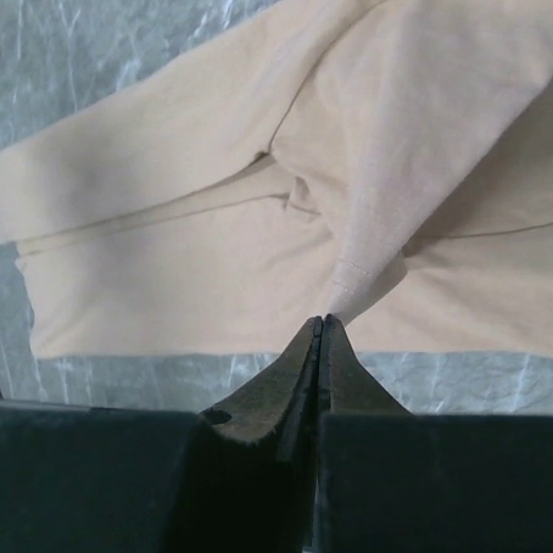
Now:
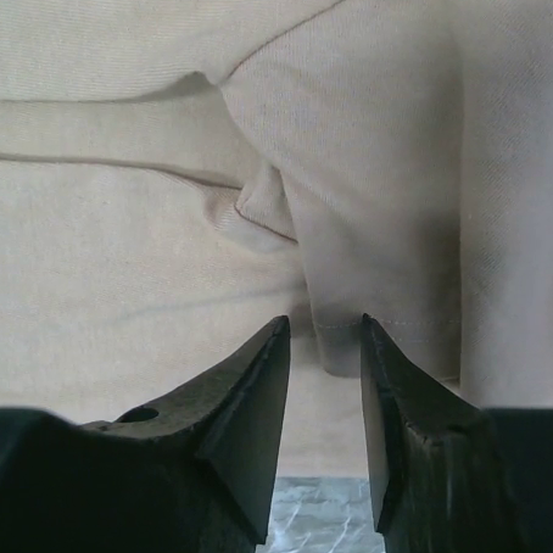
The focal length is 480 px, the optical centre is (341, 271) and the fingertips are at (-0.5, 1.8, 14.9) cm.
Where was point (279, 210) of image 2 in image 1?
[303, 198]
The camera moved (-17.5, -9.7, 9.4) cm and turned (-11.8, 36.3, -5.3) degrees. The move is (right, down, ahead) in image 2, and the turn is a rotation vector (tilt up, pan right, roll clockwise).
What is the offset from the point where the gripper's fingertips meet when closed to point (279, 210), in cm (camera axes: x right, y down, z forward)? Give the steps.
Same point in image 1: (303, 198)
Lens distortion: small
Without the rotation = (303, 198) rotated by (11.8, -36.3, 5.3) degrees = (-75, 23)
Shift in x = -75 − 279 = -354 px
Pixels from centre = -75 − 341 = -416 px
Depth = (focal length × move right − pixels from centre × move ahead) / shift = (480 × (-17.5) − (-416) × 9.4) / (-354) = (-8400 − (-3910.4)) / (-354) = -4489.6 / (-354) = 12.7 cm
Right of the camera = (x − centre x) × depth / focal length = (279 − 341) × 12.7 / 480 = -1.6 cm
Down from the camera = (y − centre y) × depth / focal length = (210 − 271) × 12.7 / 480 = -1.6 cm
From the fingertips = (right, down, depth) − fingertips = (-1.6, -1.6, 12.7) − (-0.5, 1.8, 14.9) = (-1.1, -3.4, -2.2) cm
Between the fingers? no
